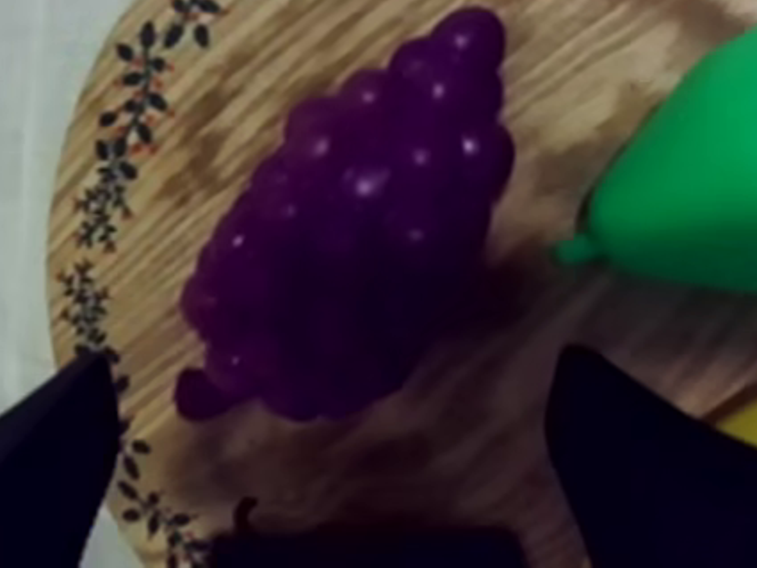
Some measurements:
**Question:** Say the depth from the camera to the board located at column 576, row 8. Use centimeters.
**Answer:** Its depth is about 18.5cm.

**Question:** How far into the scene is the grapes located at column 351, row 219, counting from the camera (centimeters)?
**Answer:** The camera is 16.3cm from the grapes located at column 351, row 219.

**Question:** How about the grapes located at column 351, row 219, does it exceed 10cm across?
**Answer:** no

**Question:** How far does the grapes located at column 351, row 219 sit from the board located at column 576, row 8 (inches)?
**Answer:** They're about 3.8in apart.

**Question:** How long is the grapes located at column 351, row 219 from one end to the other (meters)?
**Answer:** That's around 0.120m.

